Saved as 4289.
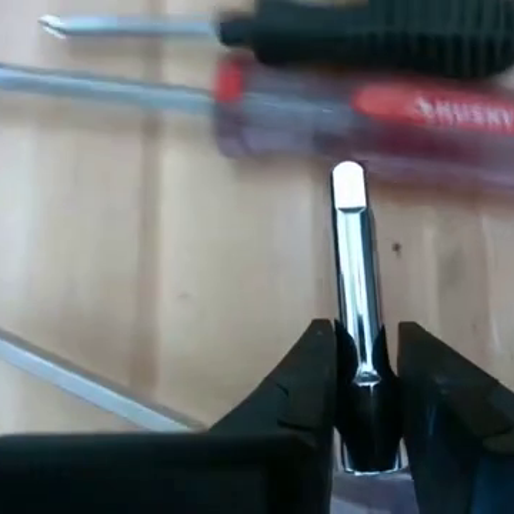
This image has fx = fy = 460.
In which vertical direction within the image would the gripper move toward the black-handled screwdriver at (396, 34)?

up

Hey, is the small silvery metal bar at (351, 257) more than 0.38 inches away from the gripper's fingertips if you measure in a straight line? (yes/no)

yes

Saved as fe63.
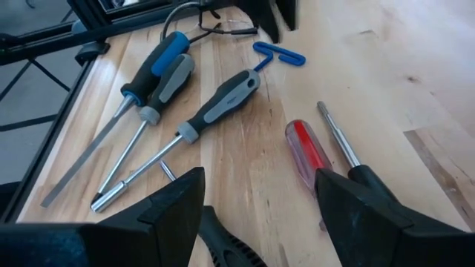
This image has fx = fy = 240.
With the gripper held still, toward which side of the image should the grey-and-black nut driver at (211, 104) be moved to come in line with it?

right

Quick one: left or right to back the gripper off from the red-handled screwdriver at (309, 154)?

left

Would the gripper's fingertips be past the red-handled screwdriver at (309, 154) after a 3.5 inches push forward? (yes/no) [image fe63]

yes

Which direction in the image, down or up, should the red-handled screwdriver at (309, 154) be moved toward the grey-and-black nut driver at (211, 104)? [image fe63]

up

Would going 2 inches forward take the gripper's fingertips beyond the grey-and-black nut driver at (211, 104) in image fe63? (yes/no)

no

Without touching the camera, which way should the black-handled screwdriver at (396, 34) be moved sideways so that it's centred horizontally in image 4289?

left

